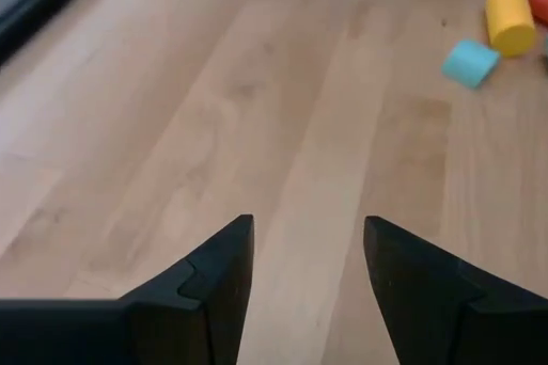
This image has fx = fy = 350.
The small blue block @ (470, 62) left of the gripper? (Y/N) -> N.
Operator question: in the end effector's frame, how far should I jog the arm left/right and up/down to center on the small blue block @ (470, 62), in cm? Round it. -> 13 to the right; 5 up
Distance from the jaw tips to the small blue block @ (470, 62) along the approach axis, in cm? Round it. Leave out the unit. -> 17
